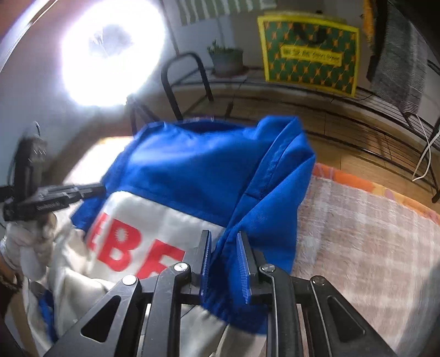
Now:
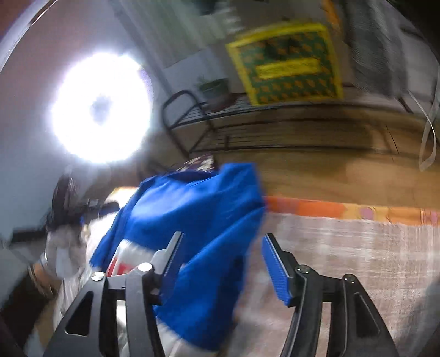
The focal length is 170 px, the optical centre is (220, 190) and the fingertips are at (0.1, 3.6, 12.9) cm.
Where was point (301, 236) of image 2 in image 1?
[341, 202]
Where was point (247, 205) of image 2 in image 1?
[300, 155]
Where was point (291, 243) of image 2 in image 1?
[332, 207]
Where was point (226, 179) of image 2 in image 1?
[267, 129]
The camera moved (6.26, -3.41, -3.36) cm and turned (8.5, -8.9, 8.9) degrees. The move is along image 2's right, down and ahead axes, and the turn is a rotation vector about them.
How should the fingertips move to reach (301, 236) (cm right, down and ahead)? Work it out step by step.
Match in image 1: (341, 202)
Lens distortion: too large to triangulate
Depth by eye ≈ 14.5 cm
Right of the camera ≈ 7.7 cm
Down from the camera ≈ 4.5 cm
From the fingertips = (right, down, depth) − fingertips = (7.7, 4.5, 14.5) − (0.1, 3.6, 12.9) = (7.6, 0.9, 1.6) cm
Between the fingers? no
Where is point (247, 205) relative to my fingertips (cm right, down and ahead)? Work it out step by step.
Match in image 1: (300, 155)
Lens distortion: small
With the camera's turn undone = (300, 155) rotated by (-8.5, 8.9, -8.9) degrees = (327, 164)
Disparity in x = 327 − 247 = 80 px
Pixels from centre = 327 − 220 = 107 px
Depth = (focal length × move right − pixels from centre × move ahead) / disparity = (170 × 6.26 − 107 × (-3.36)) / 80 = (1064.2 − (-359.52)) / 80 = 1423.72 / 80 = 17.8 cm
Right of the camera = (x − centre x) × depth / focal length = (247 − 220) × 17.8 / 170 = 2.8 cm
Down from the camera = (y − centre y) × depth / focal length = (205 − 190) × 17.8 / 170 = 1.6 cm
From the fingertips = (right, down, depth) − fingertips = (2.8, 1.6, 17.8) − (0.1, 3.6, 12.9) = (2.7, -2.0, 4.9) cm
Between the fingers? no
